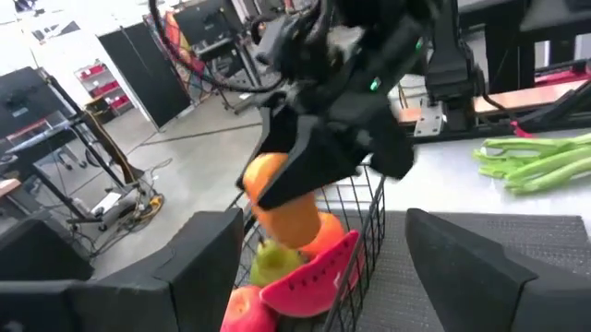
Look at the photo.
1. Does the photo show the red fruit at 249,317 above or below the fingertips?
below
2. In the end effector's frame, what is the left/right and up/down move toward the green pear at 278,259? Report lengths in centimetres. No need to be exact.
left: 4 cm / down: 19 cm
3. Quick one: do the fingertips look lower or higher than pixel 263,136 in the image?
lower
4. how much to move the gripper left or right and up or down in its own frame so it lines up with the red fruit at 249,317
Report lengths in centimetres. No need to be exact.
left: 7 cm / down: 22 cm
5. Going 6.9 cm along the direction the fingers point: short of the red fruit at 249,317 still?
yes
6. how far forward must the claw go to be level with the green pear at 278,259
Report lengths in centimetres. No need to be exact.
23 cm
